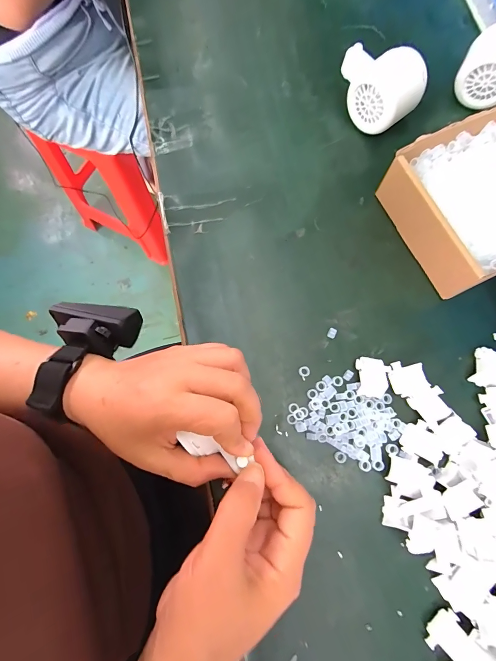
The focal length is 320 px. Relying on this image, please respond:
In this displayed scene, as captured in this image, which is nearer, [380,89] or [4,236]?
[380,89]

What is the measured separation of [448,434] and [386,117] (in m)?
0.31

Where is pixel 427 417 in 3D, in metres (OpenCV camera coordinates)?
(0.152, 0.074, 0.269)

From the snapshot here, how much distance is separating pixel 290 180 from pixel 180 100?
0.15 meters

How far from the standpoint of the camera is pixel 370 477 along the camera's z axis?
0.863 feet

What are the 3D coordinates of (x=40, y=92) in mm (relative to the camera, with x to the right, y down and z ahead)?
(-356, -409, 547)

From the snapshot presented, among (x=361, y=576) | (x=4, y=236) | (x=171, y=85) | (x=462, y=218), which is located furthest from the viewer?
(x=4, y=236)

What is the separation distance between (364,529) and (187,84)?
18.41 inches

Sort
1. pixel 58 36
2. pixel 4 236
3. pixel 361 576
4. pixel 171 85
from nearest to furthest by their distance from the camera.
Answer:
pixel 361 576
pixel 171 85
pixel 58 36
pixel 4 236

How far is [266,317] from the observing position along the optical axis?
0.30m

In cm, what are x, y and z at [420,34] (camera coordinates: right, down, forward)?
(20.6, -35.2, 38.0)

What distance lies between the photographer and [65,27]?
1.622ft

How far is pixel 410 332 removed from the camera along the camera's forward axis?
0.29 m

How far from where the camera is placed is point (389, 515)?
25.3 centimetres

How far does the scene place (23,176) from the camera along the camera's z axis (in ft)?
3.87

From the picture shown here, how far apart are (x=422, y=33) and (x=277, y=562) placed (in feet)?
1.84

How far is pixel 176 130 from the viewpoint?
0.35m

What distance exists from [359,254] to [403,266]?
4.5cm

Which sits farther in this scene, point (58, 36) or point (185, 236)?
point (58, 36)

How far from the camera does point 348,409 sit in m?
0.27

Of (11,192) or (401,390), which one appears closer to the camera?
(401,390)

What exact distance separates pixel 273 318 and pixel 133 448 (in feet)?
0.53

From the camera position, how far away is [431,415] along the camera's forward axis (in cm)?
27.0
